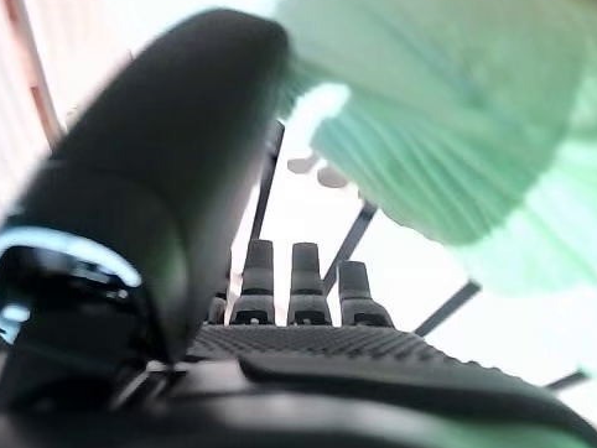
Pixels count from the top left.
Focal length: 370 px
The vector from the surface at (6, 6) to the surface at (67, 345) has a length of 205 millimetres.
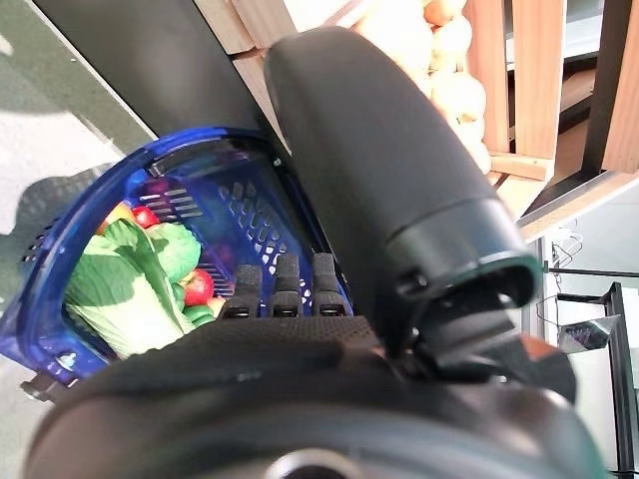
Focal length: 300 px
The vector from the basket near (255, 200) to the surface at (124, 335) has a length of 212 millimetres.
